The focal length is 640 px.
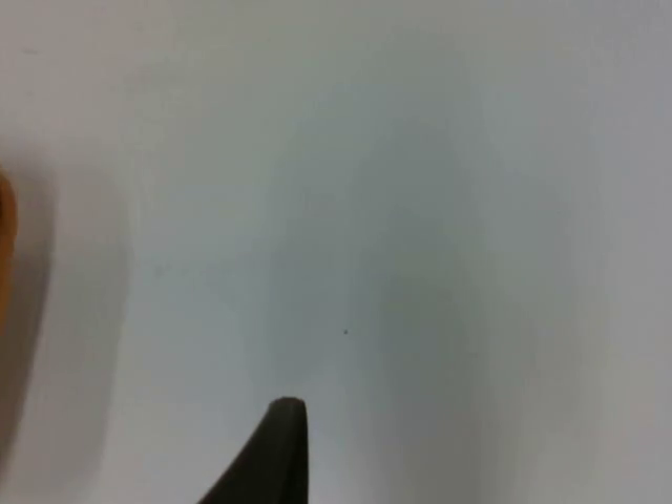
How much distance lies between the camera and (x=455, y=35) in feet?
1.341

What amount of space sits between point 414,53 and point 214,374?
0.233 meters

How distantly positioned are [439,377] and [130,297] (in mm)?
179

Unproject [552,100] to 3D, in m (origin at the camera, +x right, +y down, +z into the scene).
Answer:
(0.133, -0.104, 0.394)

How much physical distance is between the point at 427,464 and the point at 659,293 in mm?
160

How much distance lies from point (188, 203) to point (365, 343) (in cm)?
13.5

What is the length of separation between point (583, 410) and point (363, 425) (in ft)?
0.381

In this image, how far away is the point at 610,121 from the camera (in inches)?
15.31

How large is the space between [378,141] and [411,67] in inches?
2.15

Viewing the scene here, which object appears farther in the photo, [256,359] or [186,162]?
[186,162]

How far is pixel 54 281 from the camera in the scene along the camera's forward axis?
371 millimetres

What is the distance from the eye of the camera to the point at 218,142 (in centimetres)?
39.2

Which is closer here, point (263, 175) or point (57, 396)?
point (57, 396)

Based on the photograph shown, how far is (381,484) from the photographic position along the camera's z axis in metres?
0.334

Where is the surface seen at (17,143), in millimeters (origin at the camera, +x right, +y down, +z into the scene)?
(-194, -78, 395)

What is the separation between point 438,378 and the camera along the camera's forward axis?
348 mm

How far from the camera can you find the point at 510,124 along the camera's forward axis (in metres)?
0.390

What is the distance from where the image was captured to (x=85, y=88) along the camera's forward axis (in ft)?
1.328

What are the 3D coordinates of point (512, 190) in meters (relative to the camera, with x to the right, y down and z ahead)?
(0.105, -0.047, 0.378)

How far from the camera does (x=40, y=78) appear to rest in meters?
0.408

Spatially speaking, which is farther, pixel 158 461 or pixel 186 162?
pixel 186 162
